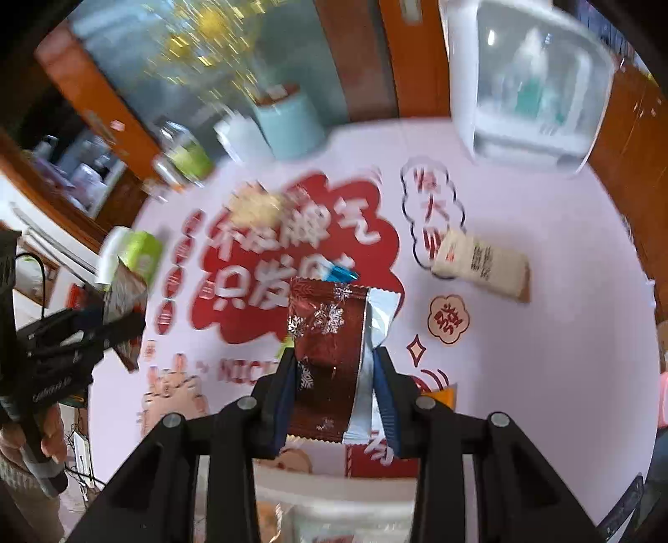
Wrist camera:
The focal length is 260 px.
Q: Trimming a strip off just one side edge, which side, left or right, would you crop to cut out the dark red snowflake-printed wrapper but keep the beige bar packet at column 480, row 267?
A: Left.
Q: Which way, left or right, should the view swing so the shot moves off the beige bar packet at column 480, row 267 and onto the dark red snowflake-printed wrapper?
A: Left.
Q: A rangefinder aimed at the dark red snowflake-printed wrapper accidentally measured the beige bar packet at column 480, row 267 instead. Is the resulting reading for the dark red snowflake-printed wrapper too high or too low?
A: Too high.
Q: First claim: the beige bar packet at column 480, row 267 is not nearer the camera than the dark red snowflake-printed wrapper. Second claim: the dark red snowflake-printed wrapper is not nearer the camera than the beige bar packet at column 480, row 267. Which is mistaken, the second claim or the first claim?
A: The second claim.
